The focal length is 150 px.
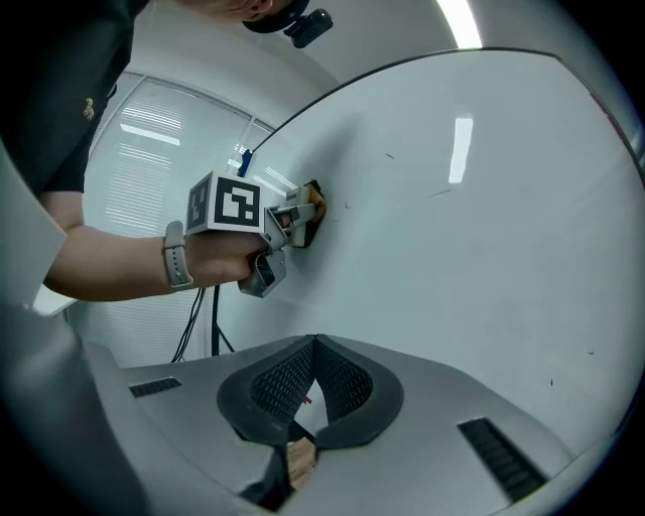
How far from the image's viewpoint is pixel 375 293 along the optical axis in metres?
0.191

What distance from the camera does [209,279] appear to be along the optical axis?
160mm

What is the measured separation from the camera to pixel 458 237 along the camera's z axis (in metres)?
0.135

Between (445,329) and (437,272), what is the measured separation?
63mm

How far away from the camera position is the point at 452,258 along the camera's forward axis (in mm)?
137

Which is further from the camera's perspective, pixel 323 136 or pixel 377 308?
pixel 323 136

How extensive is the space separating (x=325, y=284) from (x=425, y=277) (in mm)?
149

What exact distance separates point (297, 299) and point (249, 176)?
609 mm

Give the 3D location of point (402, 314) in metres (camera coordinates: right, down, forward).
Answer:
(0.097, 0.068, 0.164)

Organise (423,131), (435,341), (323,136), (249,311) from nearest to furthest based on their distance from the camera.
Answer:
1. (435,341)
2. (423,131)
3. (323,136)
4. (249,311)

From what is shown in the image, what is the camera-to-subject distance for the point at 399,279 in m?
0.174

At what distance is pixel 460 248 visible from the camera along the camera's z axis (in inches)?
5.22

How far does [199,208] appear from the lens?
0.136 meters

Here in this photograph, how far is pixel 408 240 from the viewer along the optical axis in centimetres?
17.3

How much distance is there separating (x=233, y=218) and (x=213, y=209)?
0.077ft

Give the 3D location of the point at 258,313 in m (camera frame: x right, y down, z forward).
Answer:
(-0.164, 0.145, 0.368)

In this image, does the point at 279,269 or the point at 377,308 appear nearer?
the point at 377,308
